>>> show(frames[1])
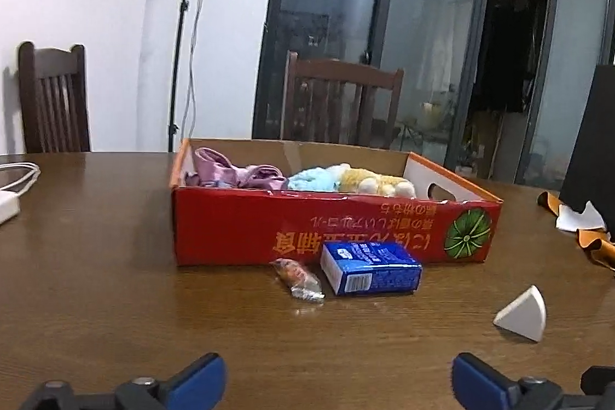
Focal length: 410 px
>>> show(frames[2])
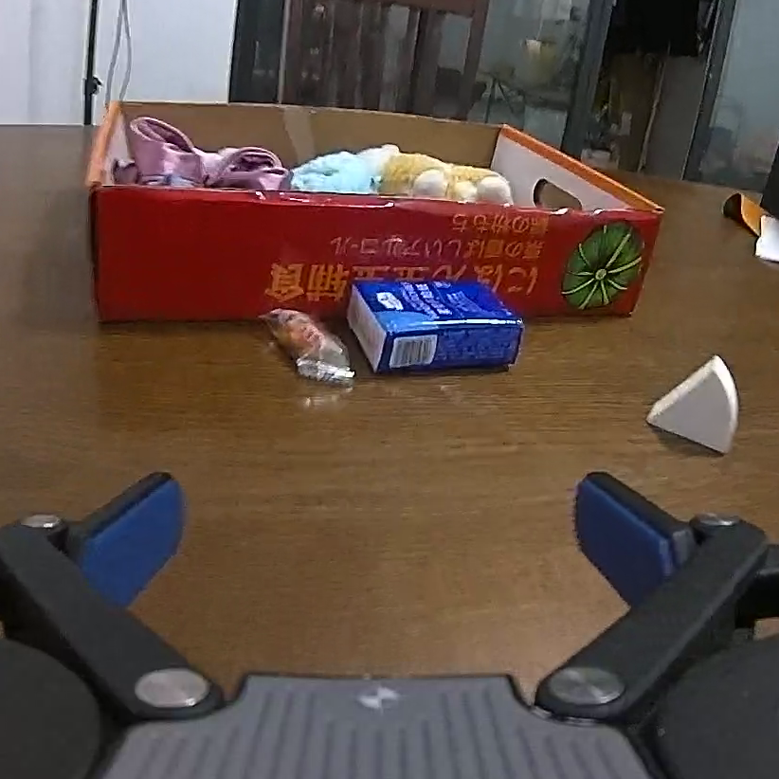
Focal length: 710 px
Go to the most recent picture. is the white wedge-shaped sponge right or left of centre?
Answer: Right.
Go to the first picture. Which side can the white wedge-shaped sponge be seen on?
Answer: Right.
